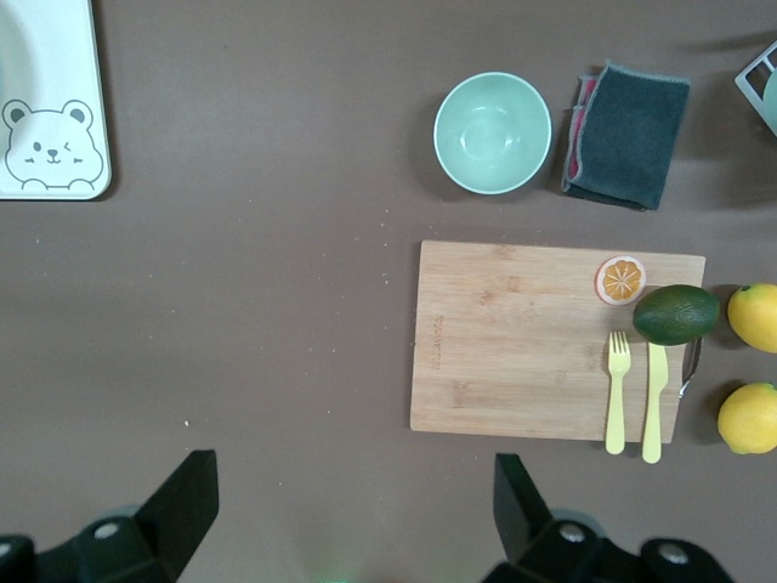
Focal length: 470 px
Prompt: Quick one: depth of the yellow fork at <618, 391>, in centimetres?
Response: About 56.7 cm

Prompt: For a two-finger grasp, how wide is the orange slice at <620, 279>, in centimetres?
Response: About 5.9 cm

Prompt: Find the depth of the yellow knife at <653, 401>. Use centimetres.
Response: About 56.7 cm

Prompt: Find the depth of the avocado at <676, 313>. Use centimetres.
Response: About 49.2 cm

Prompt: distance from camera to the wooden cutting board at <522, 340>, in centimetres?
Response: About 56.0 cm

